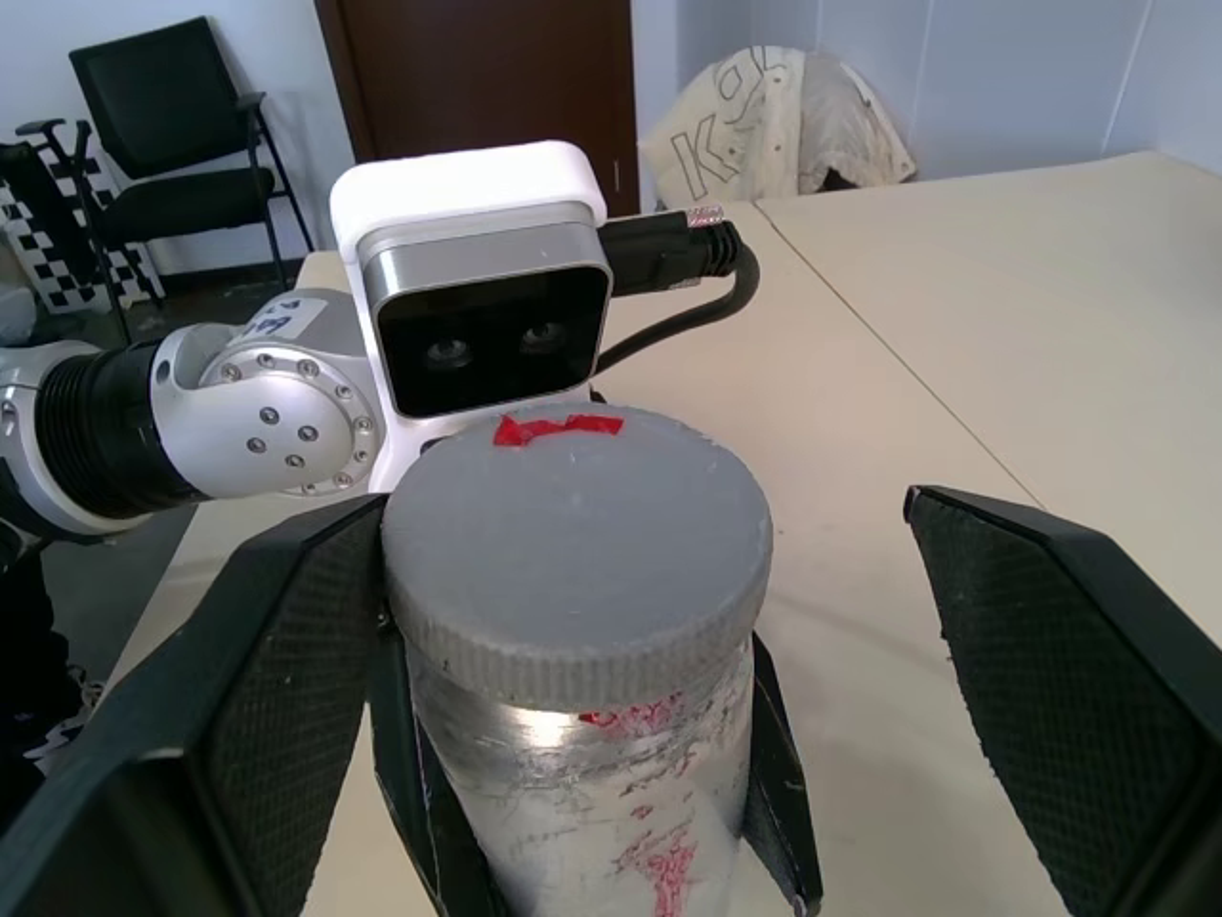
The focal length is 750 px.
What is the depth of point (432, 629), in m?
0.078
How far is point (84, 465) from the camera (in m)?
0.222
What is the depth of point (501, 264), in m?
0.121
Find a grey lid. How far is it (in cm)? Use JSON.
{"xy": [575, 572], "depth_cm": 8.0}
